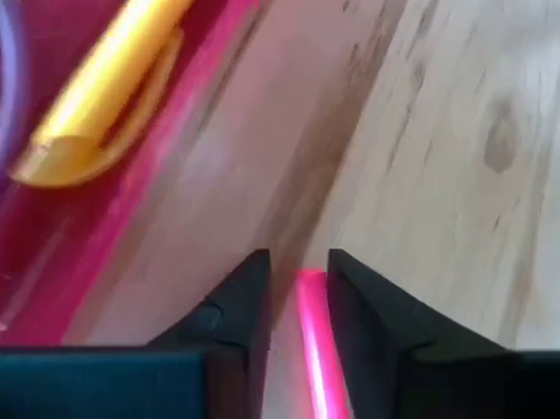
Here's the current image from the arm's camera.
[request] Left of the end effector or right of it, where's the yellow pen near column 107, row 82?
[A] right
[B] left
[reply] B
